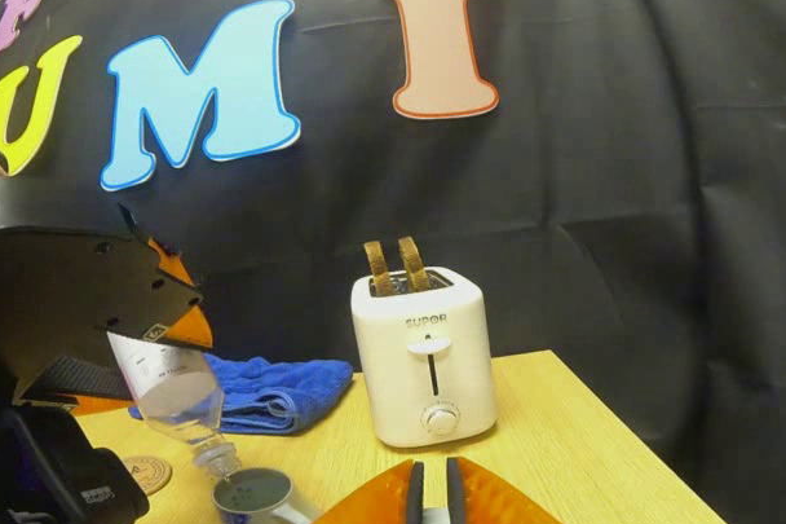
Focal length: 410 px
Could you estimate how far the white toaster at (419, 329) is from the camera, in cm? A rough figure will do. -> ~35 cm
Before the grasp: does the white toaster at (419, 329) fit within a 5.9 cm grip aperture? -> No
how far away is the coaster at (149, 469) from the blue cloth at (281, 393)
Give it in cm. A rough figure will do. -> ~18 cm
